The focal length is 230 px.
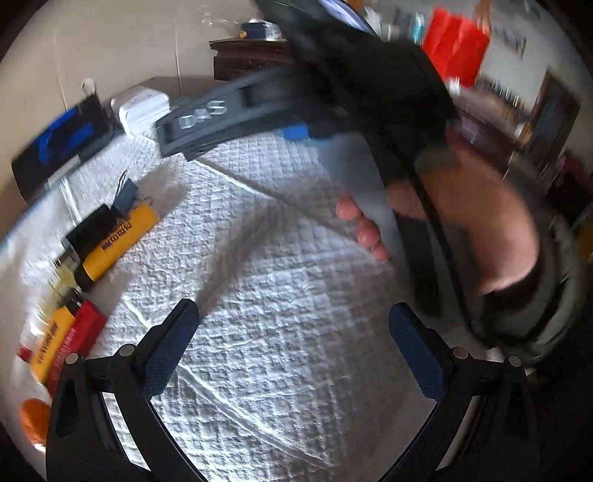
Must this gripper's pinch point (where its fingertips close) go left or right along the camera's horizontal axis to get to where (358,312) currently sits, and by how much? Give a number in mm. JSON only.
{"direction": "right", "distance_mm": 39}

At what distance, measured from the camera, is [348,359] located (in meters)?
0.111

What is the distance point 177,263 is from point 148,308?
0.036 meters

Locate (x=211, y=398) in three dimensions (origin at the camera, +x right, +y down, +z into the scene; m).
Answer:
(-0.042, 0.080, 0.092)

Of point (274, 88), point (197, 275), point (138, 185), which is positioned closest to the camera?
point (274, 88)

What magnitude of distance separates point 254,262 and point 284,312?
38 millimetres

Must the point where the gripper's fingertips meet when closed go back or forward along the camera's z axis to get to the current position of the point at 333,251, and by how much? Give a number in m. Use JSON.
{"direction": "forward", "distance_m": 0.022}

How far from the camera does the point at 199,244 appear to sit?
0.147 meters

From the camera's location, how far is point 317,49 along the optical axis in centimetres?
6.3

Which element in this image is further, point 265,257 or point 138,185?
point 138,185

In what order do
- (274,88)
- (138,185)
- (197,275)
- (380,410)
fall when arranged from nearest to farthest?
(274,88), (380,410), (197,275), (138,185)

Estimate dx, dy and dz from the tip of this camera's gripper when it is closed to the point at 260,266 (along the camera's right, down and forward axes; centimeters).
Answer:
(-2.0, -2.0, 1.0)

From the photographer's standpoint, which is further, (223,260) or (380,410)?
(223,260)

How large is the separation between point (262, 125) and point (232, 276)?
8.9 cm

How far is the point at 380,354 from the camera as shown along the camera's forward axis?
0.113m

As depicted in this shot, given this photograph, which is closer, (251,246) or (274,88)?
(274,88)

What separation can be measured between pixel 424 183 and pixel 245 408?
0.432 ft

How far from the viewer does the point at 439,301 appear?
0.348 feet

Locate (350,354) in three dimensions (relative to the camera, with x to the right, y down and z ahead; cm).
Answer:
(3.1, 6.1, 11.3)

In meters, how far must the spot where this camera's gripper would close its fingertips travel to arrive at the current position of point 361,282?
0.046

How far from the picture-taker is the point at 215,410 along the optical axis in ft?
0.290

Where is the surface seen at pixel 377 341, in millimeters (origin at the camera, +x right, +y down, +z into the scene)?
(48, 57, 117)

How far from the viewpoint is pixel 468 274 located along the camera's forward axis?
8.9 cm

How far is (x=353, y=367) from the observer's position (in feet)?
0.355

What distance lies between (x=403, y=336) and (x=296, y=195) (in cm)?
13.2

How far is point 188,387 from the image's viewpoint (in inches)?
3.69

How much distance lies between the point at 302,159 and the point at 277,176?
0.123ft
